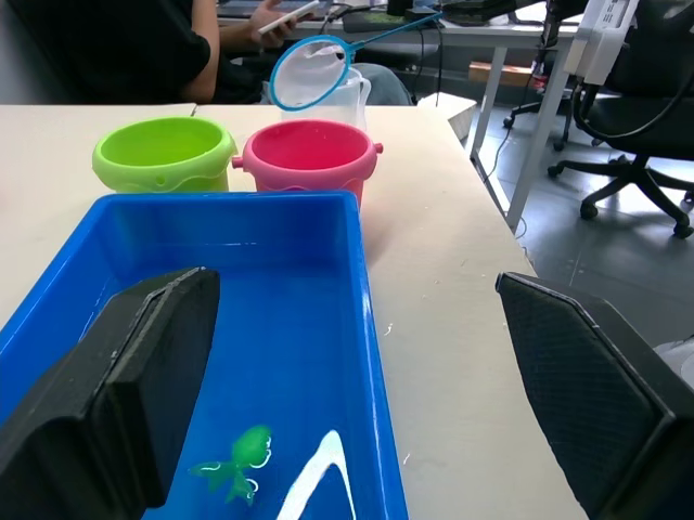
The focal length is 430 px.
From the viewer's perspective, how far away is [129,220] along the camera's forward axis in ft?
1.06

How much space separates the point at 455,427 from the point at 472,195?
1.002ft

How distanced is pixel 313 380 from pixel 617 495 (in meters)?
0.22

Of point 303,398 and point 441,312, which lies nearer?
point 303,398

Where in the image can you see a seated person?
(129, 49)

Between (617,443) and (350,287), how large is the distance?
189 mm

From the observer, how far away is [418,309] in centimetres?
34.0

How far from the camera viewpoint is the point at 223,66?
1042 millimetres

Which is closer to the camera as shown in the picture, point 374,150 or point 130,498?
point 130,498

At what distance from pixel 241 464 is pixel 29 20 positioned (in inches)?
41.17

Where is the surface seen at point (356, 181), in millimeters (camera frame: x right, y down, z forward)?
(9, -65, 365)

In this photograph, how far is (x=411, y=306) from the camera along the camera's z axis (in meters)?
0.34

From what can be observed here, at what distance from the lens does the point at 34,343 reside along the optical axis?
22.6 cm

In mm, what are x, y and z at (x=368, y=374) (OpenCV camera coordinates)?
(10, 53, 196)

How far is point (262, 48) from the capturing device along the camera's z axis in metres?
1.03

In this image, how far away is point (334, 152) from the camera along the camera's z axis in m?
0.42

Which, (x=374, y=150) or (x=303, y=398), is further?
(x=374, y=150)

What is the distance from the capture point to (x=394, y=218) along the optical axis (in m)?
0.45
